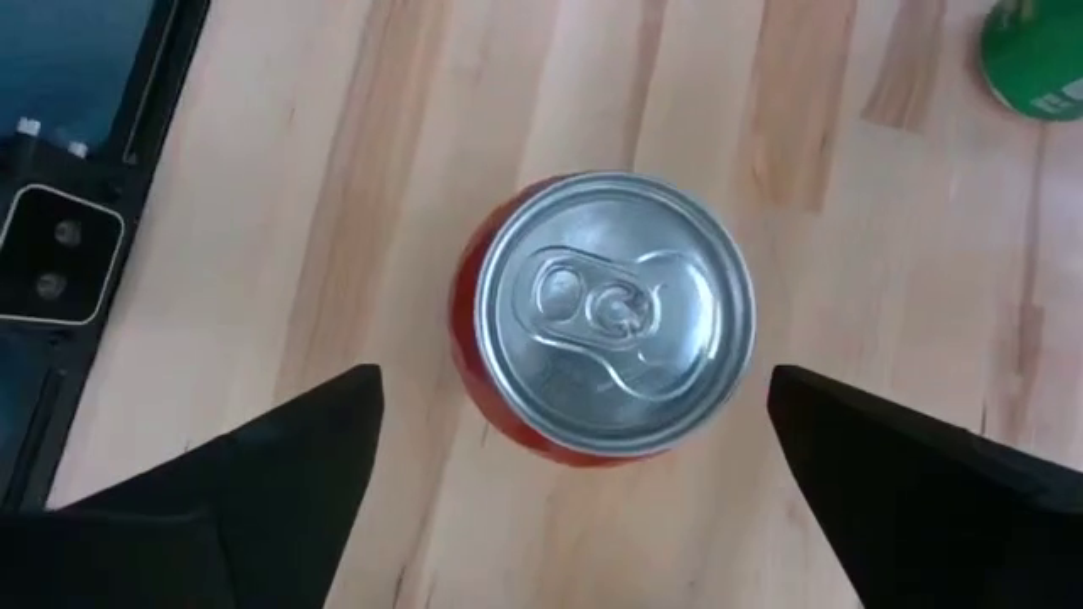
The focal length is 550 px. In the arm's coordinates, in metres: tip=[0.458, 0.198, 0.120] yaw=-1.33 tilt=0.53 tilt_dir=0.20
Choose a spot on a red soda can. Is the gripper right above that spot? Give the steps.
Red soda can: pixel (606, 322)
Going straight down, the gripper lands at: (591, 392)
Offset right in the image: about 0.002 m
Offset up in the image: about 0.013 m
Image right, in the arm's axes = (cos(yaw), sin(yaw)) = (cos(-1.33), sin(-1.33)) = (0.238, -0.971)
Image up, in the arm's axes = (-sin(yaw), cos(yaw)) = (0.971, 0.238)
Move = offset right * image right + offset up * image up = 0.002 * (0.238, -0.971) + 0.013 * (0.971, 0.238) = (0.013, 0.001) m
Goal = tip + move = (0.458, 0.198) + (0.013, 0.001) = (0.471, 0.199) m
Distance to move = sqrt(0.013^2 + 0.001^2) = 0.013 m
Lined up (within 0.02 m)? 0.013 < 0.02, so yes
